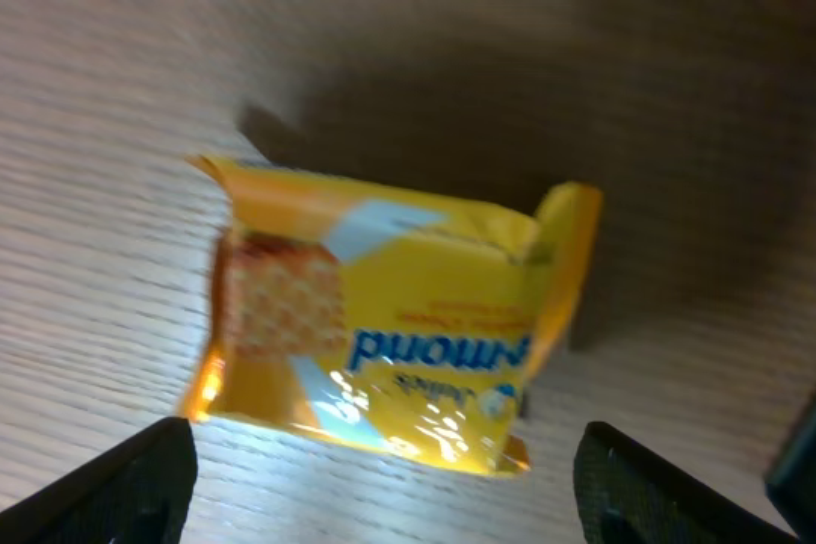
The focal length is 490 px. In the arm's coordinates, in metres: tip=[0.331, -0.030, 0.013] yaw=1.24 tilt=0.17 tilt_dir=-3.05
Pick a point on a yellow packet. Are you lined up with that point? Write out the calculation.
Yellow packet: pixel (396, 292)
Going straight down, the gripper lands at: (376, 444)
Offset right in the picture ≈ 0.004 m
Offset up in the picture ≈ 0.032 m
Picture right, in the arm's axes = (cos(yaw), sin(yaw)) = (cos(1.24), sin(1.24)) = (0.325, 0.946)
Picture up, in the arm's axes = (-sin(yaw), cos(yaw)) = (-0.946, 0.325)
Move = offset right × picture right + offset up × picture up = 0.004 × (0.325, 0.946) + 0.032 × (-0.946, 0.325) = (-0.029, 0.014) m
Target = tip + move = (0.331, -0.030) + (-0.029, 0.014) = (0.302, -0.016) m
Length of the move = √((-0.029)² + 0.014²) = 0.032 m
Lined up (within 0.02 m)? 0.032 ≥ 0.02, so no
